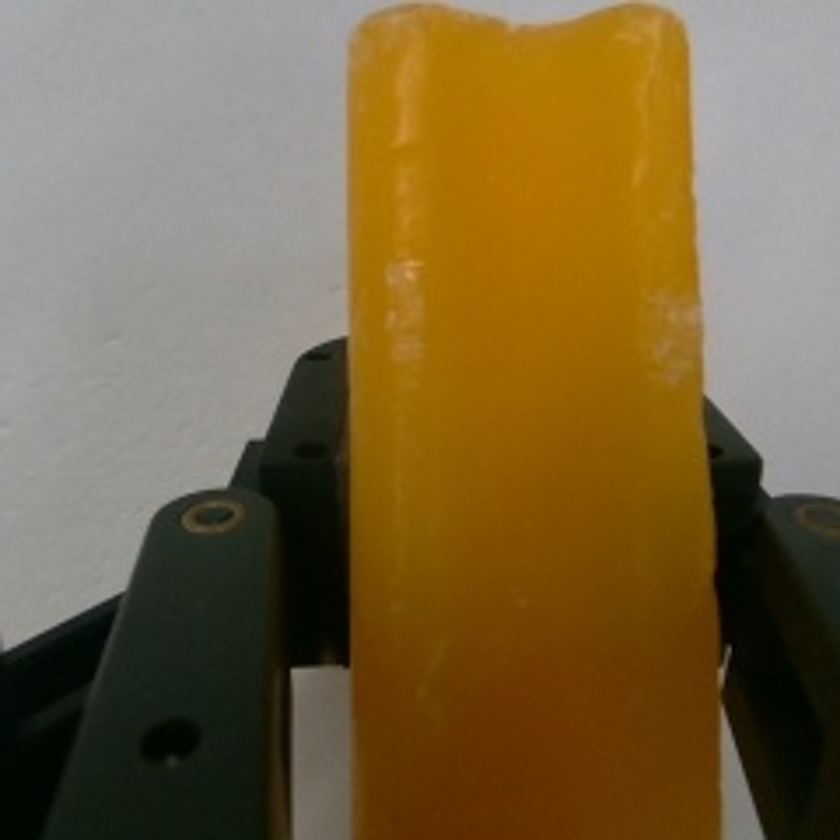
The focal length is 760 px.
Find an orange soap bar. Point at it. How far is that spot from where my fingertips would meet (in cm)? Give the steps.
Where the fingertips would meet: at (495, 434), depth ≈ 11.2 cm
Orange soap bar: at (533, 530), depth ≈ 7.2 cm
Forward = object depth - fingertip depth = 7.2 - 11.2 = -4.0 cm
Right of the fingertips ≈ 0.0 cm
Down from the fingertips ≈ 0.8 cm
Straight-line distance = √(forward² + right² + down²) = √((-4.0)² + 0.0² + 0.8²) = 4.1 cm
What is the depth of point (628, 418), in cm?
7.2
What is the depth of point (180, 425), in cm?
12.8
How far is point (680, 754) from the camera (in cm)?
7.2
